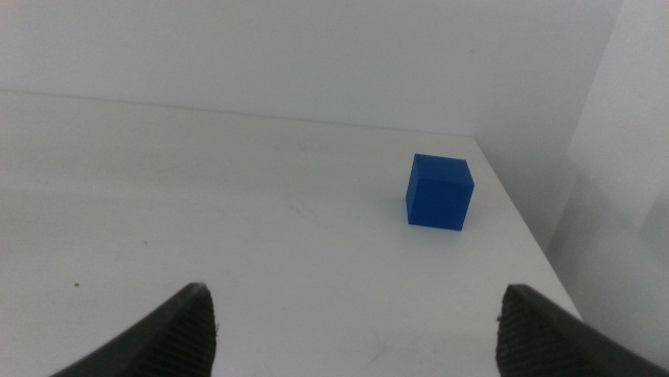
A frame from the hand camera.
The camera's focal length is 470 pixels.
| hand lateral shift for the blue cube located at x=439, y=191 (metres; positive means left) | -0.088 |
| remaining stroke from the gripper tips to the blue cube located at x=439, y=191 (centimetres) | 30.4 |
